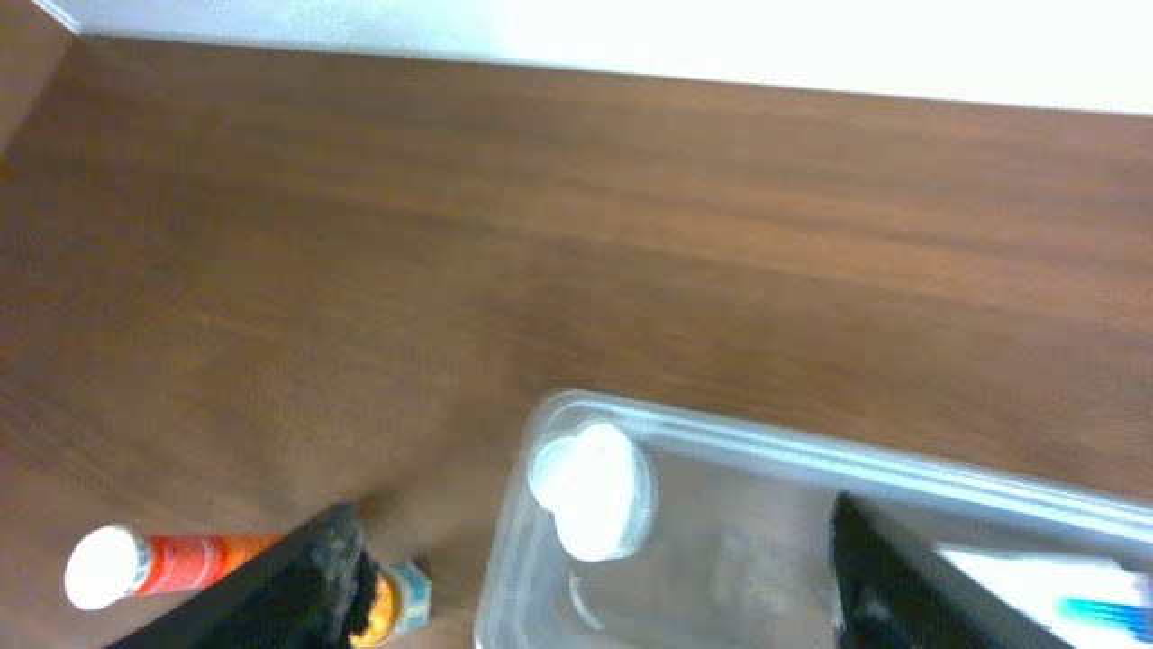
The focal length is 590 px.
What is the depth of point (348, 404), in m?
0.426
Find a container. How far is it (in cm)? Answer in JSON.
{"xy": [723, 585], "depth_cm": 33.3}
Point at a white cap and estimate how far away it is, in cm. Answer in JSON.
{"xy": [105, 559], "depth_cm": 27.5}
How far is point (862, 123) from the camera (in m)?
0.410
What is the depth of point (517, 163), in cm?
46.6
